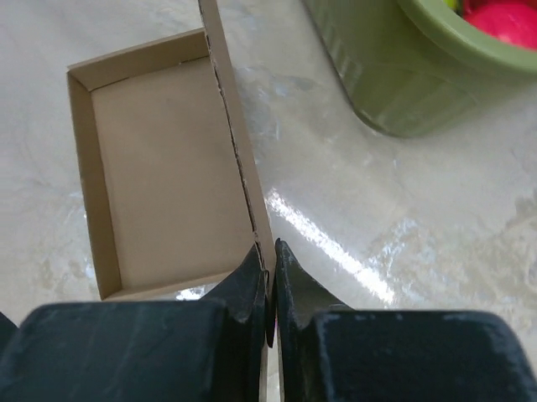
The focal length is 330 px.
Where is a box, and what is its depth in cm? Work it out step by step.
Pixel: (174, 201)
Endpoints: (136, 47), (190, 286)
Size in pixels = √((190 - 136)² + (286 - 47)²) = 245 px
True size ≈ 20.4 cm
Distance from the camera = focal length · true size / size in pixels = 330 · 20.4 / 245 = 27.5 cm
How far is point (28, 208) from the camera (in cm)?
29.1
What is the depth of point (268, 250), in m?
0.113
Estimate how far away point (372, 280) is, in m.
0.295
